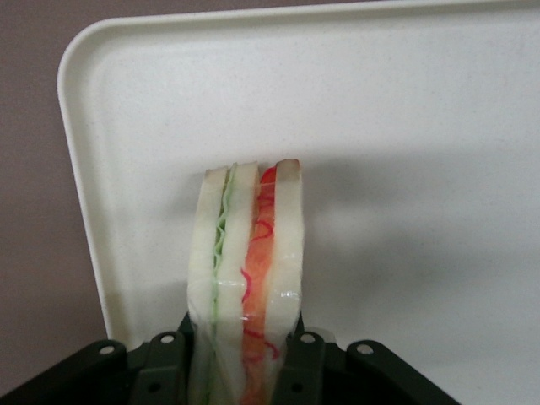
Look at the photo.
Along the viewing direction, how far away is pixel (424, 78)? Use cm.
16.9 cm
Locate a sandwich and estimate the distance from the camera (cm).
(247, 278), 11.9 cm
depth of the tray at (405, 127)
Use cm.
17.5 cm
Pixel (209, 99) is how far from the camera? Use cm.
17.0 cm
